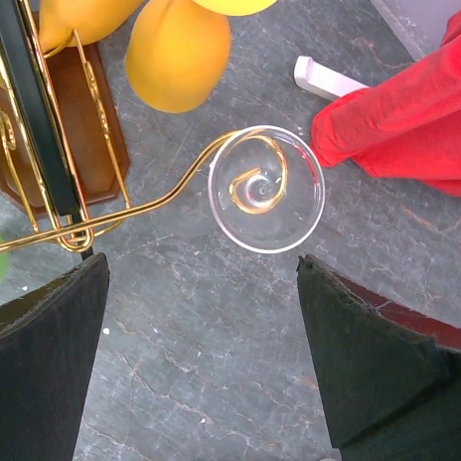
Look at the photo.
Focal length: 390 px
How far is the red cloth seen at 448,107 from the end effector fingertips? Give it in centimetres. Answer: 28.5 cm
